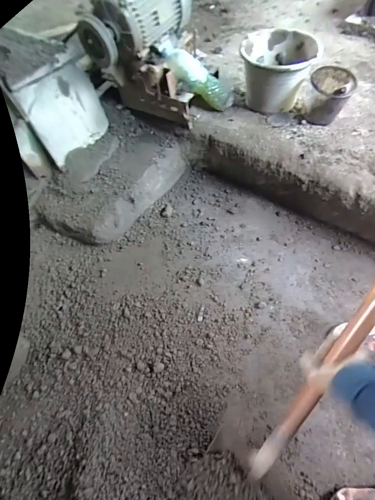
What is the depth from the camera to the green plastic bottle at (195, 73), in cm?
105.0
